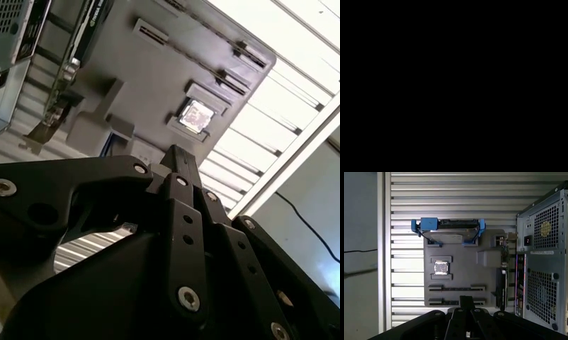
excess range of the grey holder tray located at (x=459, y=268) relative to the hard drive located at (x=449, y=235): 11.5 centimetres
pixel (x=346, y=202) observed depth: 119.1 centimetres
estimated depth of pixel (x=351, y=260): 119.3 centimetres
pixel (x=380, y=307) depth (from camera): 37.6 centimetres
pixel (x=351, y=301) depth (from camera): 120.0 centimetres
